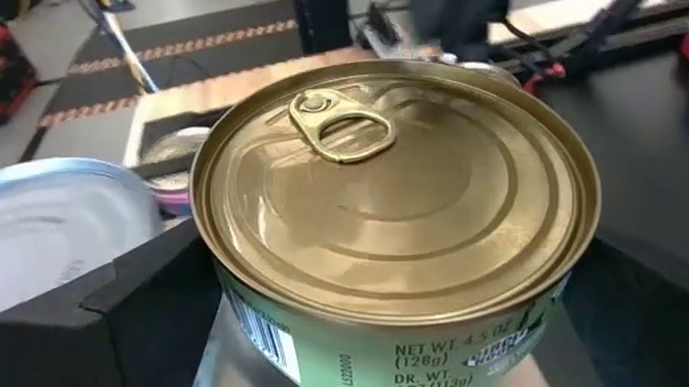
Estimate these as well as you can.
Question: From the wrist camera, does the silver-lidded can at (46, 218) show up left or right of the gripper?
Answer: left

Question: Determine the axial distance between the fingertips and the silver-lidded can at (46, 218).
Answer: 1.1cm

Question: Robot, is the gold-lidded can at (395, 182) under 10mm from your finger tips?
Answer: nope

